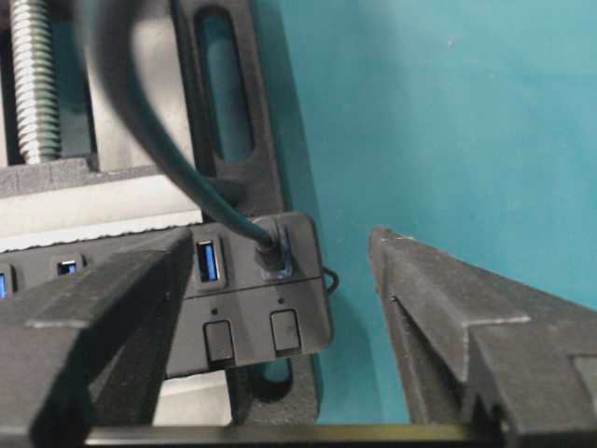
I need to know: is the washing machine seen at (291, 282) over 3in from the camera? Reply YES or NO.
I can't see the washing machine here.
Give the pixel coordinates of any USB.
(275, 253)
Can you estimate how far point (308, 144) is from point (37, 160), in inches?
A straight line from point (37, 160) to point (308, 144) would be 4.3in long.
